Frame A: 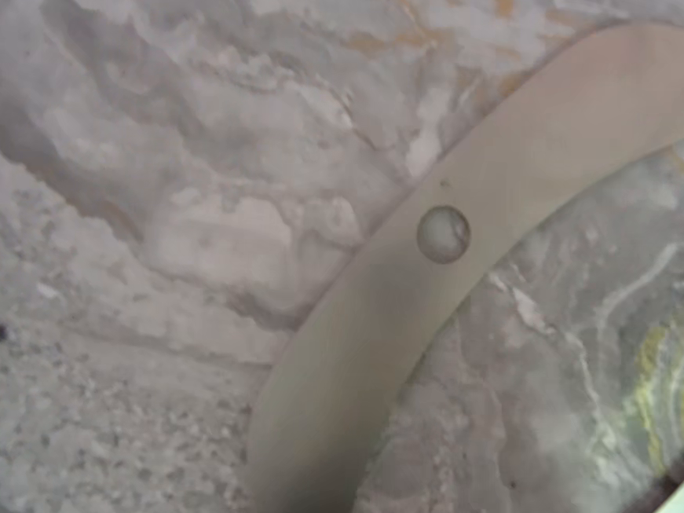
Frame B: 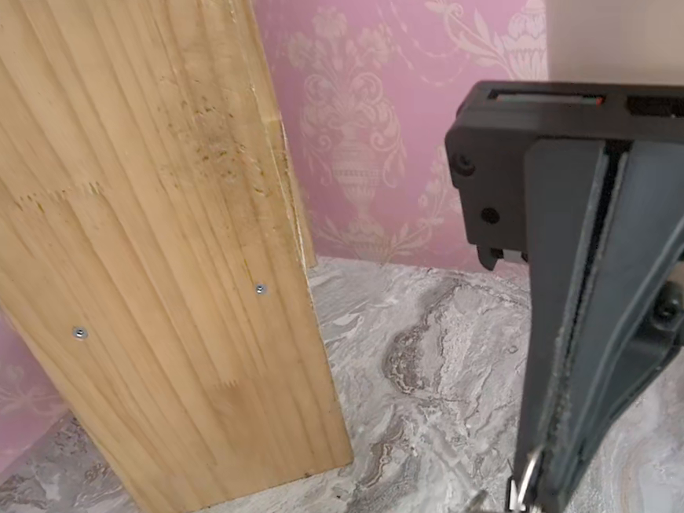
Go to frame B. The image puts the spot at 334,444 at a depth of 50.5 centimetres.
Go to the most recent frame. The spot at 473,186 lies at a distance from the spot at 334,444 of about 39.7 centimetres.
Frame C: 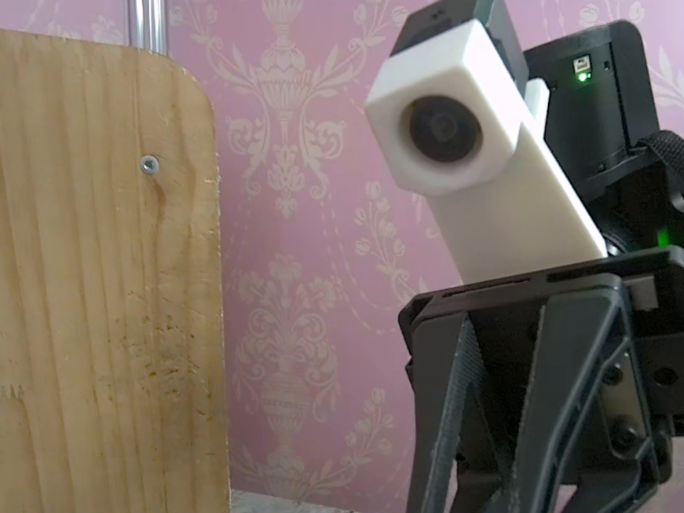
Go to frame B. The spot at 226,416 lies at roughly 47.2 centimetres from the camera.
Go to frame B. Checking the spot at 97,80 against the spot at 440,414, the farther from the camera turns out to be the spot at 440,414.
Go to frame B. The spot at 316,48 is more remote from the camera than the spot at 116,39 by 45.1 centimetres.
